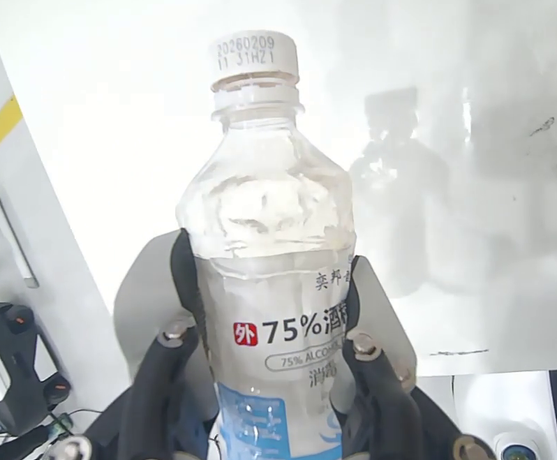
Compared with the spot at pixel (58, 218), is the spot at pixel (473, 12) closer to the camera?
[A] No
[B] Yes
[B] Yes
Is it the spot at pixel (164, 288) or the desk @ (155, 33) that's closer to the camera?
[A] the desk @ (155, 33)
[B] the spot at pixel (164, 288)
[B] the spot at pixel (164, 288)
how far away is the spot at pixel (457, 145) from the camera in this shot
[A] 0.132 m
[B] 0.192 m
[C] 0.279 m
[B] 0.192 m
